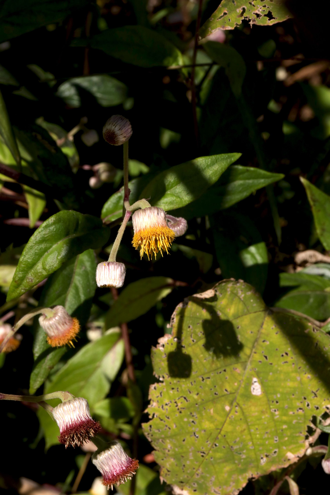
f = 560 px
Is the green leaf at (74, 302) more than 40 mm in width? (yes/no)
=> no
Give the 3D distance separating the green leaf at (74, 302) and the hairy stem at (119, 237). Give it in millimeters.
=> 51
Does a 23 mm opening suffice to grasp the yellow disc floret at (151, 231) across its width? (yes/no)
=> yes
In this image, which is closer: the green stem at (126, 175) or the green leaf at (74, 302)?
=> green stem
